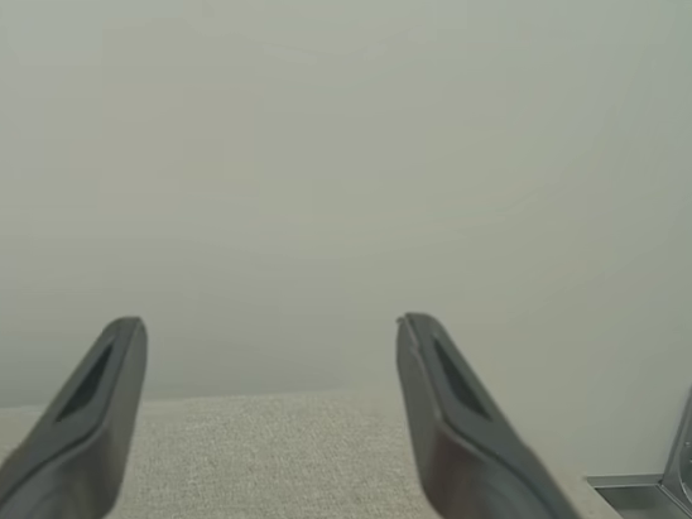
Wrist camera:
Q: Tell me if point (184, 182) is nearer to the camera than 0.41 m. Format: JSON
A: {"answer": false}
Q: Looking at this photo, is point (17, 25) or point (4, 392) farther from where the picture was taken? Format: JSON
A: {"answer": "point (4, 392)"}
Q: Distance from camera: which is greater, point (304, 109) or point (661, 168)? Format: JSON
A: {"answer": "point (661, 168)"}
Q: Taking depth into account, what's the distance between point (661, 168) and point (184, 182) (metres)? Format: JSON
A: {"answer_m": 0.520}
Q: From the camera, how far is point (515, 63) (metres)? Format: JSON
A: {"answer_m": 0.661}
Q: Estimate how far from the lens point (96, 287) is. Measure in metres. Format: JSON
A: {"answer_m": 0.640}
